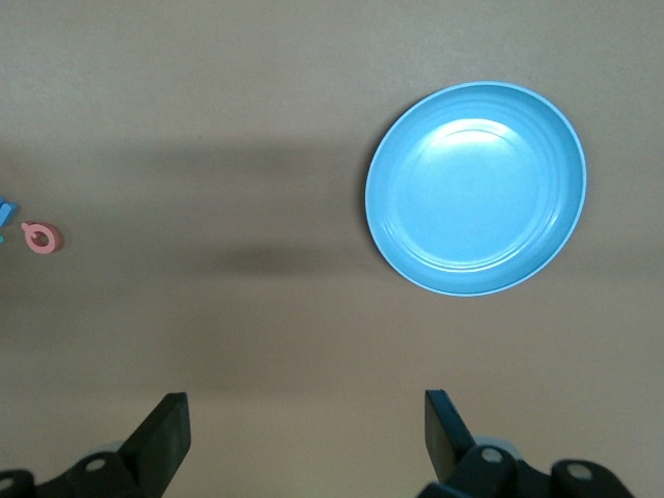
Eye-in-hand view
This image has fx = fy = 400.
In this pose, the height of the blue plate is 0.022m.
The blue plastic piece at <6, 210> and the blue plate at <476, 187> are 0.477m apart.
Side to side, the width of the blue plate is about 0.195m.
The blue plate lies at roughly 0.383m from the camera.
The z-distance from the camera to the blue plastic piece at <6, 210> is 0.412m.
